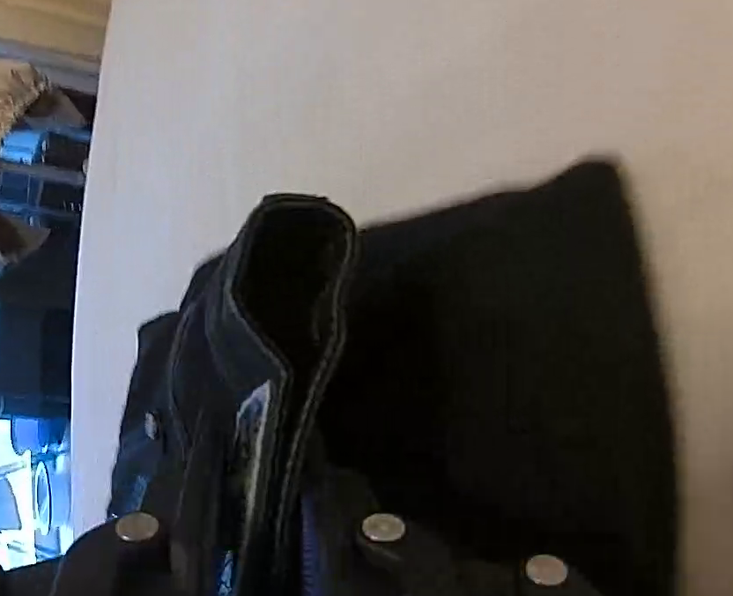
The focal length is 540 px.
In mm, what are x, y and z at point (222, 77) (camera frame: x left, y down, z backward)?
(88, -141, -315)

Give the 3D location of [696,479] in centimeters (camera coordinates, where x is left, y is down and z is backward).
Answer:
(-8.3, 4.3, -10.9)

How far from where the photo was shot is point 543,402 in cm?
13.9

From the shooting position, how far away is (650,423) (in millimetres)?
119

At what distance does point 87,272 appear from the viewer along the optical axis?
0.490 metres

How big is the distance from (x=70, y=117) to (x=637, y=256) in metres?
1.367

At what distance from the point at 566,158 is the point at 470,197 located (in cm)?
3.6

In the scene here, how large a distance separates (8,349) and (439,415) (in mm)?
1511

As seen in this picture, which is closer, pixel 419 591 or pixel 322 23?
pixel 419 591

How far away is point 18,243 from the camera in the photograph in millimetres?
1182

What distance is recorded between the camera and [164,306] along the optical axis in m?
0.333

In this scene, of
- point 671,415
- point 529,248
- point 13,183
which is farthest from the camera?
point 13,183

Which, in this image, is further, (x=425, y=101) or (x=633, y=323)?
(x=425, y=101)

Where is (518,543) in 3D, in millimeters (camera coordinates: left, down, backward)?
(-45, 67, -135)

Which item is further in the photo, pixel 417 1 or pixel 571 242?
pixel 417 1

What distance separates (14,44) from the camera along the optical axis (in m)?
1.240

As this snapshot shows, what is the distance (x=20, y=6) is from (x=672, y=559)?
73.17 inches

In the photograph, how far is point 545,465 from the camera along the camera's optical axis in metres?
0.135

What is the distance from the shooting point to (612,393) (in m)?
0.127

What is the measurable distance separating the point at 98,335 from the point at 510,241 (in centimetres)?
39.9

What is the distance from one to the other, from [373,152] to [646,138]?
10.9 cm

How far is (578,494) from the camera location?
0.416 ft

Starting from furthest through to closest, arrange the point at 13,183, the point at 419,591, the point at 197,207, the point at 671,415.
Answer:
the point at 13,183
the point at 197,207
the point at 671,415
the point at 419,591
